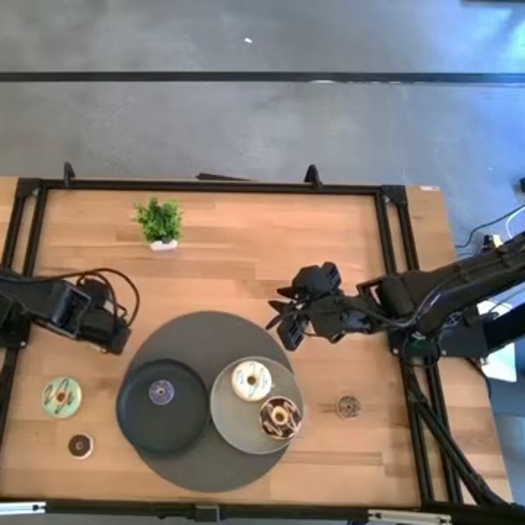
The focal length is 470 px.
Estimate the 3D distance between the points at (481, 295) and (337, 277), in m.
0.248
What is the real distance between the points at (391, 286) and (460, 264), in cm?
10.4
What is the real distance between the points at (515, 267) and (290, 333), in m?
0.342
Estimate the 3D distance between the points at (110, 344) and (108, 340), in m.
0.010
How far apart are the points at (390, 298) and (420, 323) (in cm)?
26.3
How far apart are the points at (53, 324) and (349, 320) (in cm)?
45.4
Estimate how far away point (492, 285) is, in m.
0.799
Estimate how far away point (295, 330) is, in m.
0.791
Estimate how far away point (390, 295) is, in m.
0.708
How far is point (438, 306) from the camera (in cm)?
89.5
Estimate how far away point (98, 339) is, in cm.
77.3
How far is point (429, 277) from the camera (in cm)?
70.2
